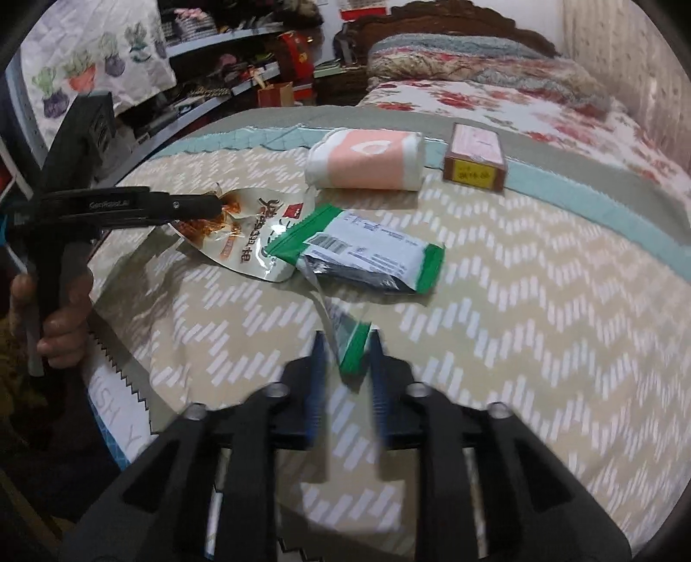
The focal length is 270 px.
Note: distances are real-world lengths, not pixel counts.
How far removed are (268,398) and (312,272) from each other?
0.084m

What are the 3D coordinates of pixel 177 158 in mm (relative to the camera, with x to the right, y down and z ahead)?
(-305, -216, 378)

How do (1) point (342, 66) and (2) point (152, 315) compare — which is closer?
(2) point (152, 315)

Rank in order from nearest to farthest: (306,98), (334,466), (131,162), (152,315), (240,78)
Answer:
1. (334,466)
2. (152,315)
3. (131,162)
4. (240,78)
5. (306,98)

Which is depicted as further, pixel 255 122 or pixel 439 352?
pixel 255 122

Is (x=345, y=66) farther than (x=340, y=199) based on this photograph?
Yes

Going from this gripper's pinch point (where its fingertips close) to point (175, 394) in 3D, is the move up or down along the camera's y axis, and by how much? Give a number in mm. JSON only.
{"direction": "down", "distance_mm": 30}

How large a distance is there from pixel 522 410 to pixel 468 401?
0.097 feet

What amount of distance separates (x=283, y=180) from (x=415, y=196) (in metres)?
0.129

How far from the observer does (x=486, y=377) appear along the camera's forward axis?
0.110m

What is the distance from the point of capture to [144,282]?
184 mm

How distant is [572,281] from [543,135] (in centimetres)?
60.2

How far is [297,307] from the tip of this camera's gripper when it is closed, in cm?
4.1

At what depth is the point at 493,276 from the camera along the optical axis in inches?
5.79

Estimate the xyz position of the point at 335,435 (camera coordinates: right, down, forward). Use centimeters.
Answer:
(-0.5, 7.1, 10.4)

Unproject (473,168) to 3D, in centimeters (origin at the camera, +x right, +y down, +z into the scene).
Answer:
(11.1, -9.5, 20.0)

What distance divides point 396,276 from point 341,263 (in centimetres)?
3.0

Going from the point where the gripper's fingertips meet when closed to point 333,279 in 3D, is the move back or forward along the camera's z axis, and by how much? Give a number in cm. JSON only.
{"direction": "forward", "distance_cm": 3.2}

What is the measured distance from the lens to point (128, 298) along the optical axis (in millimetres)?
178

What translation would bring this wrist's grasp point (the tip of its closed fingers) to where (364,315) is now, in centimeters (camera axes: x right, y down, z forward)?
(0.9, -1.6, 1.3)

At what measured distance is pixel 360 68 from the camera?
1398 millimetres

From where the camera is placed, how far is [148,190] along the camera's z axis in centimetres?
13.2

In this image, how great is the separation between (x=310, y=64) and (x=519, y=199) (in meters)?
2.076

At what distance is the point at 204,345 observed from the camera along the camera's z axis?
0.139 metres

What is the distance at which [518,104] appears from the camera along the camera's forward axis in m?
0.671

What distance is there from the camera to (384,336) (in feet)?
0.437

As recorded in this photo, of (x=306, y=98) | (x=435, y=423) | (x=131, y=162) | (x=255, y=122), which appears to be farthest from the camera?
(x=306, y=98)
